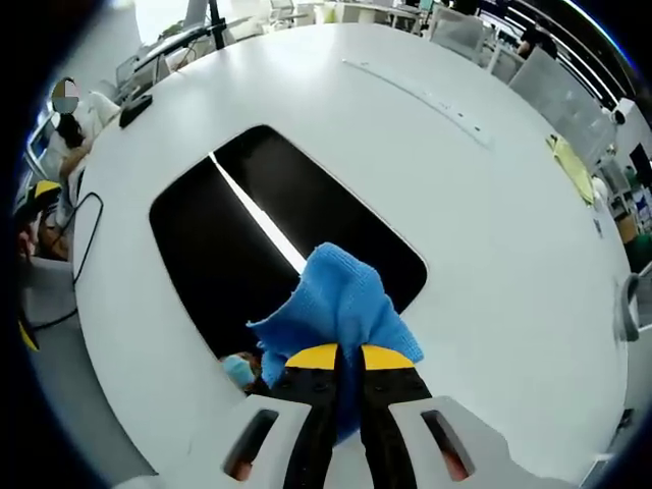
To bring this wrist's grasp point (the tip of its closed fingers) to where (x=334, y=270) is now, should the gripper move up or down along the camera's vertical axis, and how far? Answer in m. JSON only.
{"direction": "up", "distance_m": 0.043}

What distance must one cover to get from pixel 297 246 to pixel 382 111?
0.202 m

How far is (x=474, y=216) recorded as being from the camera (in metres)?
0.176

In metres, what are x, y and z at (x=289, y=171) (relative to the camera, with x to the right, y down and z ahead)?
(-0.042, -0.065, 0.171)

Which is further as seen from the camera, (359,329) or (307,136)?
(307,136)

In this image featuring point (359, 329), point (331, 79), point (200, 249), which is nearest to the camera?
point (359, 329)

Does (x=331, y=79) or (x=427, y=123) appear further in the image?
(x=331, y=79)

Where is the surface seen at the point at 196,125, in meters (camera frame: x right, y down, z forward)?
(-0.190, -0.164, 0.205)

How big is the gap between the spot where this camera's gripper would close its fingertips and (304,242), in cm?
7.2

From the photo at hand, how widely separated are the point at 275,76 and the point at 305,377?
386 millimetres

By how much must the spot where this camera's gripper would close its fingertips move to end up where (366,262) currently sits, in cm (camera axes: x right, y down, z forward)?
(0.7, -4.6, 1.9)

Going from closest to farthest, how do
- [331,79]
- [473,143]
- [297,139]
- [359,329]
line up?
[359,329], [297,139], [473,143], [331,79]

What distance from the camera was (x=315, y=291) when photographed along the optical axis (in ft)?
0.377

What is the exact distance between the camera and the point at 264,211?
156 millimetres

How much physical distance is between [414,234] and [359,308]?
83 millimetres

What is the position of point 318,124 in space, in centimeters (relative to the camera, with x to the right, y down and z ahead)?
(-2.2, -13.4, 20.5)

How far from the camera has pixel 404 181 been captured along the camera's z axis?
7.17 inches

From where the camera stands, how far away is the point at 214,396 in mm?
108

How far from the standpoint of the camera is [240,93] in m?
0.234

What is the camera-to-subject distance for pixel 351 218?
158 millimetres

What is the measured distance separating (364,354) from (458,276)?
4.19 inches

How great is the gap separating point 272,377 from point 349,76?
0.382 meters

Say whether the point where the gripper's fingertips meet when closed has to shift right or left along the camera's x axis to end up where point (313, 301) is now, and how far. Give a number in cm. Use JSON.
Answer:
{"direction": "left", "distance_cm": 2.5}

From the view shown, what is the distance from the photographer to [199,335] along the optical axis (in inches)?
4.79

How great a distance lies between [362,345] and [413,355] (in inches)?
1.38

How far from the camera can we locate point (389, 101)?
23.6 cm
